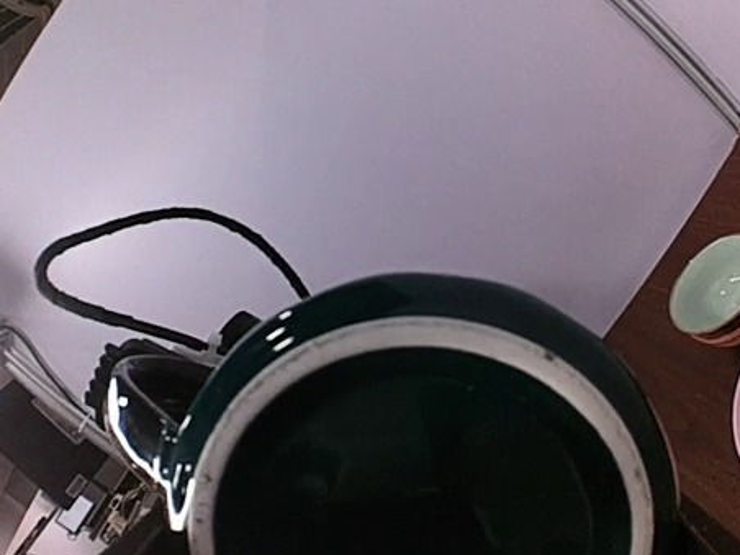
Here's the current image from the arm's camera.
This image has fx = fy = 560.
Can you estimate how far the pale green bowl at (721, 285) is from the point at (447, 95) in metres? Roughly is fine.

0.43

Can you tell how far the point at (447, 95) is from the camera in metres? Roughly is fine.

0.72

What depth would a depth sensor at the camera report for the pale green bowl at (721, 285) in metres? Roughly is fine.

0.49

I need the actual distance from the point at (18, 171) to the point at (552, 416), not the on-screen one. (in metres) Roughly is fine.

0.86

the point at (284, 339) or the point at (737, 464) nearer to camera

point at (284, 339)

